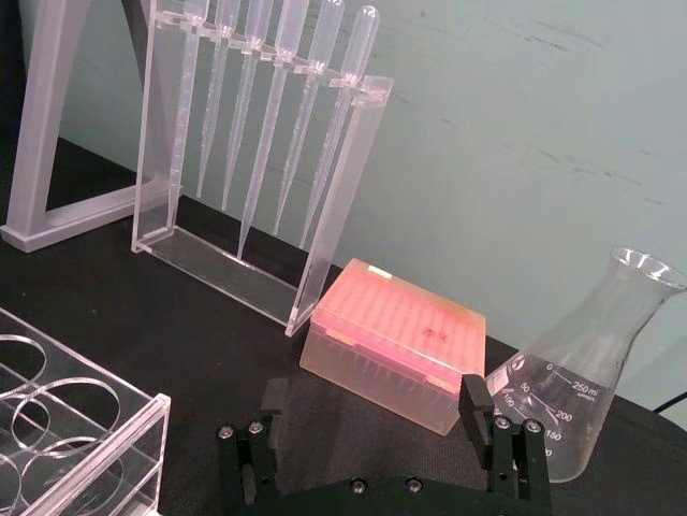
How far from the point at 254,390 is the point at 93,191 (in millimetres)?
289

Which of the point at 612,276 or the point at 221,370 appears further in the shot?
the point at 221,370

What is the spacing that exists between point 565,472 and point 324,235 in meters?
0.217

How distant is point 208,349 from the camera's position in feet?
0.933

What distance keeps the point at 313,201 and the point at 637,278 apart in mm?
198

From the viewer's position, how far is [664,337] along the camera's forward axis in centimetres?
64.7

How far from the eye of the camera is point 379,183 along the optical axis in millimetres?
693

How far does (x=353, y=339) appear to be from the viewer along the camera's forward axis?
27.1cm

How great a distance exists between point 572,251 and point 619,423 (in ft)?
1.138

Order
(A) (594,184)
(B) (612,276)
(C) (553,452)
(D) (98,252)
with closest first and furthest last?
(B) (612,276) < (C) (553,452) < (D) (98,252) < (A) (594,184)

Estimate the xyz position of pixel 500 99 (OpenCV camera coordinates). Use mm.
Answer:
(220, -222, 585)

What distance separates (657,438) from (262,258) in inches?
14.72

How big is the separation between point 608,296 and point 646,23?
0.452 meters

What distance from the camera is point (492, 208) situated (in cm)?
65.2

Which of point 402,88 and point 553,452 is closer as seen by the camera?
point 553,452

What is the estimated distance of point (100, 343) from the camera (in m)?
0.263

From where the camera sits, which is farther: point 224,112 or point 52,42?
point 224,112

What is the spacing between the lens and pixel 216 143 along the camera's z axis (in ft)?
2.507

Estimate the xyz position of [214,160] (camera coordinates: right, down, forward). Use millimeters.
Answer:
(-238, -182, 782)

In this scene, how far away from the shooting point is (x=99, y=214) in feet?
1.167

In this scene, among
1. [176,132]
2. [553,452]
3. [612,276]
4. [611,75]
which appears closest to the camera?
[612,276]

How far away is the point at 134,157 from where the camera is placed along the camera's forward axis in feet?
2.755

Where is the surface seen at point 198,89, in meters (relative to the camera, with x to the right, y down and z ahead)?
(-0.251, -0.293, 0.730)
